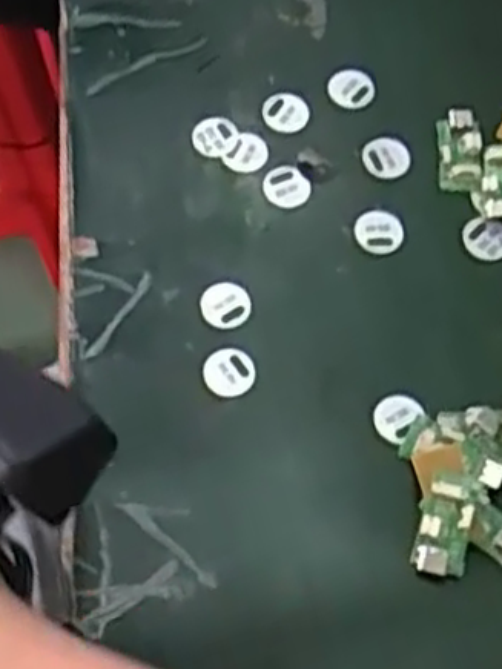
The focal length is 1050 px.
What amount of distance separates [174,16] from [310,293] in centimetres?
13.6

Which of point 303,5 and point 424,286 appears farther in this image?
point 303,5

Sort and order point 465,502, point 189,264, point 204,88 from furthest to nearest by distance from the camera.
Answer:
point 204,88 → point 189,264 → point 465,502

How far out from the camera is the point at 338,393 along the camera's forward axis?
350 millimetres

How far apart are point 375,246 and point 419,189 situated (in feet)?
0.10

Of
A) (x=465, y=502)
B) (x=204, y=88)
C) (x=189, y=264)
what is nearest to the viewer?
(x=465, y=502)

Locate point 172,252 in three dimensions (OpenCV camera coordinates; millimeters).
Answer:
(-28, -29, 373)

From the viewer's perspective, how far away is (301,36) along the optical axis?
1.395 feet

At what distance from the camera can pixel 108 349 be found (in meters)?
0.35

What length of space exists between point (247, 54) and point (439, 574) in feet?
0.71

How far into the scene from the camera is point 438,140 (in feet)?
1.32

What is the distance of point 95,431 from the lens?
0.24 m

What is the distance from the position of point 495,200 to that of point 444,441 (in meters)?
0.10

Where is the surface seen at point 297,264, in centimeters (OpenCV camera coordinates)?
(1.6, -2.4, 37.5)

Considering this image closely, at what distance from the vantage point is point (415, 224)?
0.39 metres

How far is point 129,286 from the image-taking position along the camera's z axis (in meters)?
0.37

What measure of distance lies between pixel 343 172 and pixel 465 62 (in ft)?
0.24

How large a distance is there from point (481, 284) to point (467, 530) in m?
0.10

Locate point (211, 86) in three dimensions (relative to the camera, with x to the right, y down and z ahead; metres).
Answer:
(-0.016, -0.095, 0.411)

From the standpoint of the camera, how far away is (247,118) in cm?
40.2

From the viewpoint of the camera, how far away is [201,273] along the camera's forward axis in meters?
0.37

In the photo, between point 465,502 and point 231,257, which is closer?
point 465,502

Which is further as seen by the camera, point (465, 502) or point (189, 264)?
point (189, 264)
